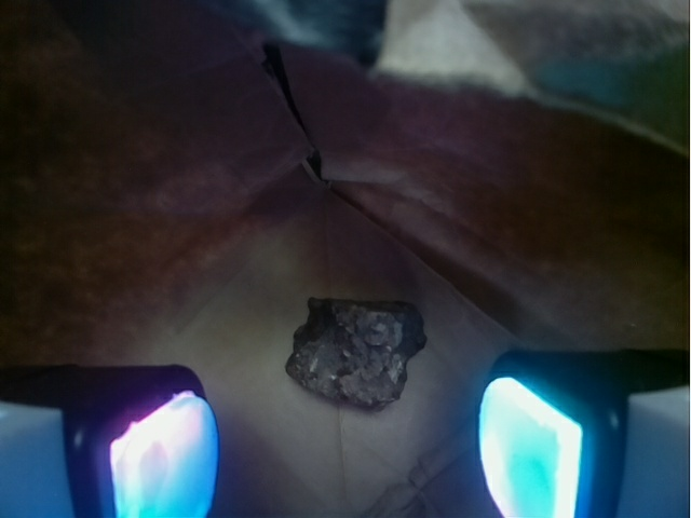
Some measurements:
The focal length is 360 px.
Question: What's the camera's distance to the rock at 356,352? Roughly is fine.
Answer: 9 cm.

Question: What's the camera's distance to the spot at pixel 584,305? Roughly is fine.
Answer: 10 cm.

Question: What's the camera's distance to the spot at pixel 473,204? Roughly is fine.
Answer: 10 cm.

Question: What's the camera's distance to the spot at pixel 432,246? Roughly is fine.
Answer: 12 cm.

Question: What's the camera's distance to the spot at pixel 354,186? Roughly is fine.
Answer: 12 cm.

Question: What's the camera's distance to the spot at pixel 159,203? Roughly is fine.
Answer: 10 cm.

